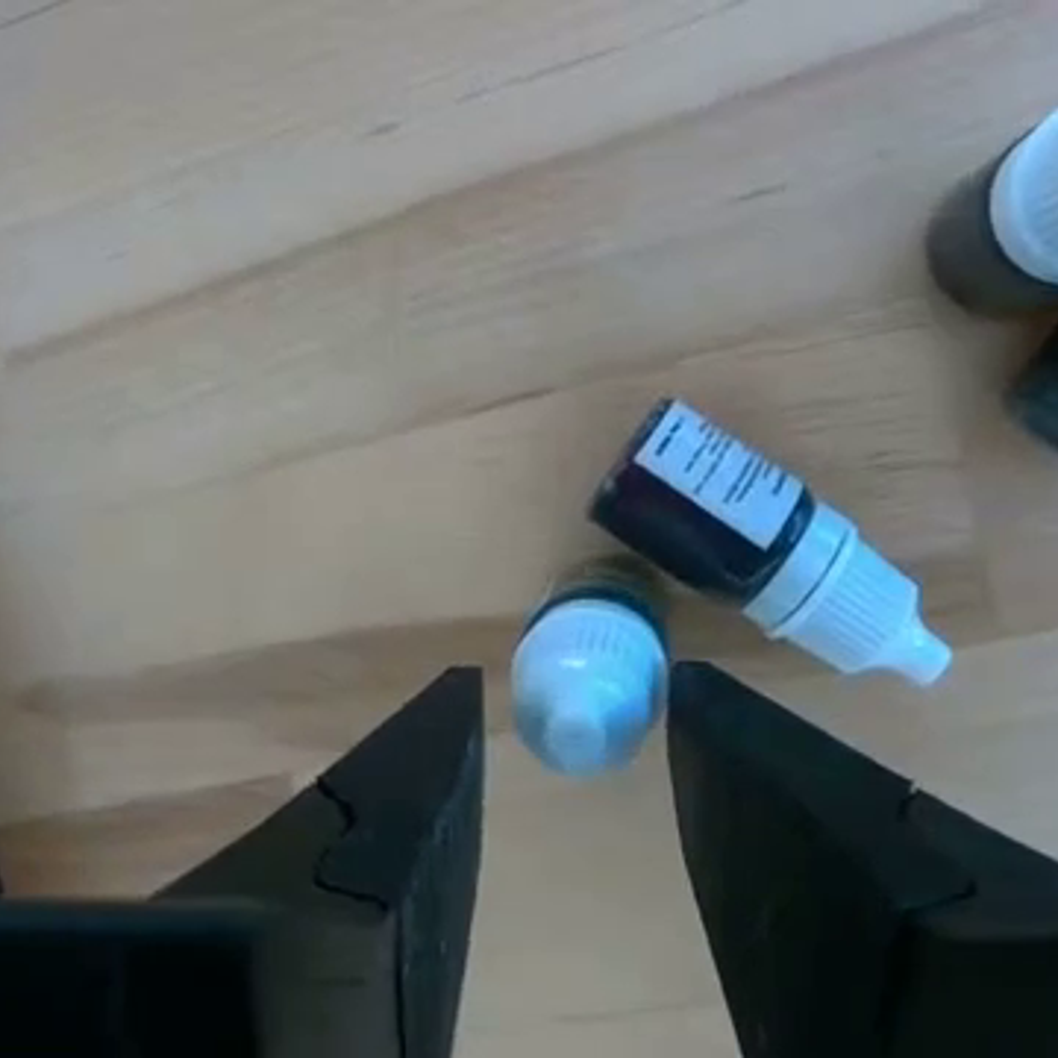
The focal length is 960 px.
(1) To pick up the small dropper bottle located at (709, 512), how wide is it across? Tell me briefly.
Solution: The breadth of the small dropper bottle located at (709, 512) is about 1.6 centimeters.
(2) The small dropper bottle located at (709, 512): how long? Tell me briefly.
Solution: The estimated length of the small dropper bottle located at (709, 512) is 4.9 centimeters.
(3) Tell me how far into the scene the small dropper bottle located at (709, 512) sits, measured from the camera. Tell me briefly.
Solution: The small dropper bottle located at (709, 512) sits 11.5 centimeters from the camera.
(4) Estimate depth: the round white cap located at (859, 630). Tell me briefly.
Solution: From the lens, the round white cap located at (859, 630) is about 11.5 centimeters away.
